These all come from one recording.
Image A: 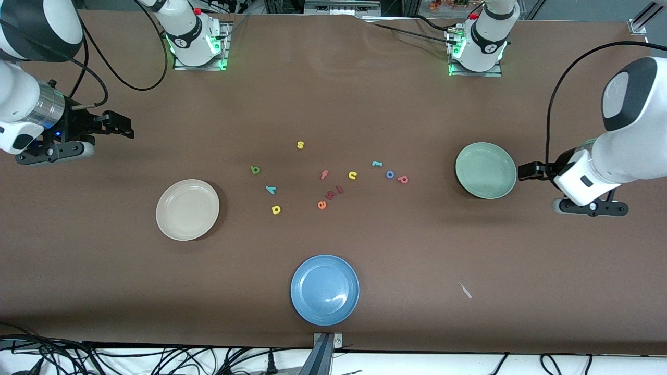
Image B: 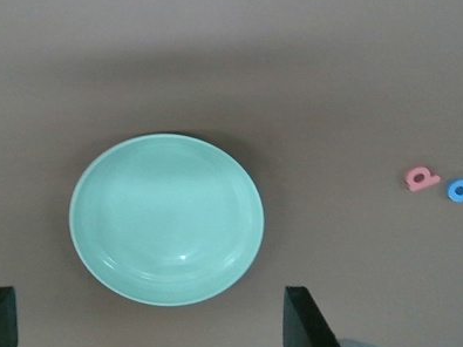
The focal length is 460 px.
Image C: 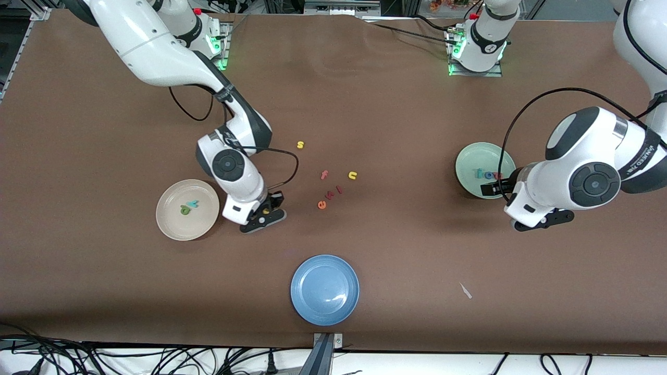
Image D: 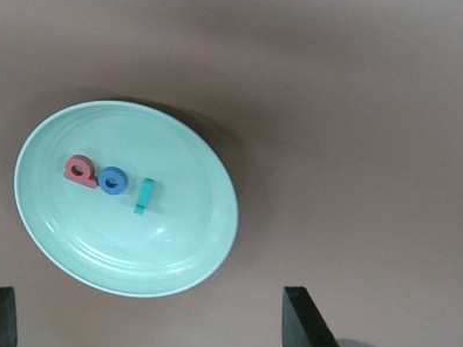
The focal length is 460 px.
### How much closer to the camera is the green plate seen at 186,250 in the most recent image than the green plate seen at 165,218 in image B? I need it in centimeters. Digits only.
6.8

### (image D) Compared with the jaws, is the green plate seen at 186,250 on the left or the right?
right

